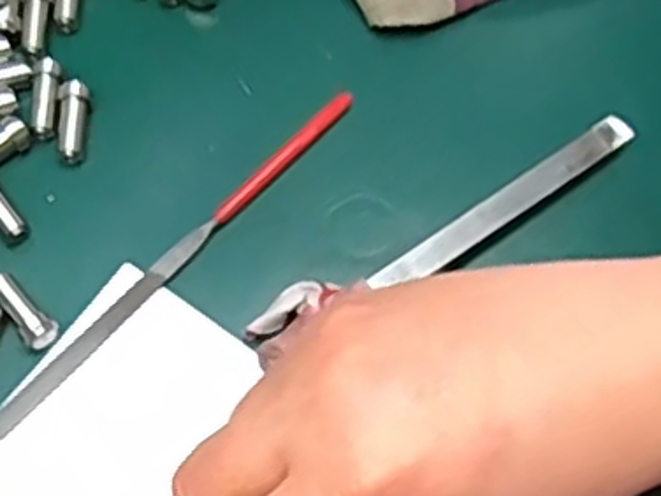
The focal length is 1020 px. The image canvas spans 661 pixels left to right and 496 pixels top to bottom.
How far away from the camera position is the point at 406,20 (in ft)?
1.179

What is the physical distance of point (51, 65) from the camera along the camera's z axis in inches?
13.20

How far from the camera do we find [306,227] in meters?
0.331

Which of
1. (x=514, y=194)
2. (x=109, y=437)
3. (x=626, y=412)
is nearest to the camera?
(x=626, y=412)

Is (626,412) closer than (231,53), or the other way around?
(626,412)

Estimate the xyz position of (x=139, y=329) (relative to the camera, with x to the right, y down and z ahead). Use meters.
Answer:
(-0.058, 0.025, 0.305)

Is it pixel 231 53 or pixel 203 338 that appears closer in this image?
pixel 203 338

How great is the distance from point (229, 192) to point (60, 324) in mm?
69

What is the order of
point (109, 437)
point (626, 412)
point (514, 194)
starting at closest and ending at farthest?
point (626, 412) → point (109, 437) → point (514, 194)

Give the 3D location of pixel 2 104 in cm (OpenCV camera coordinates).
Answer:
(-10.8, -4.7, 32.7)

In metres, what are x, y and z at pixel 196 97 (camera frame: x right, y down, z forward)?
(-0.046, -0.051, 0.347)

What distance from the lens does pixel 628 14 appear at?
36.6cm

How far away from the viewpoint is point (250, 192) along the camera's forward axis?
1.076ft

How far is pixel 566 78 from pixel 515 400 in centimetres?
16.6

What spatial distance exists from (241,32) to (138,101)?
0.152 ft

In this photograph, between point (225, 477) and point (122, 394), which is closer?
point (225, 477)

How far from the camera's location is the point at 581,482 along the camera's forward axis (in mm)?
224

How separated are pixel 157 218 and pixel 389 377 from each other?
131 millimetres

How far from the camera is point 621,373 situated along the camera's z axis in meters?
0.227

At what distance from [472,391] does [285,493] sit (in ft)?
0.146

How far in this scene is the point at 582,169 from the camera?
33.6 centimetres

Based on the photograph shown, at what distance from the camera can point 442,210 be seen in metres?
0.336
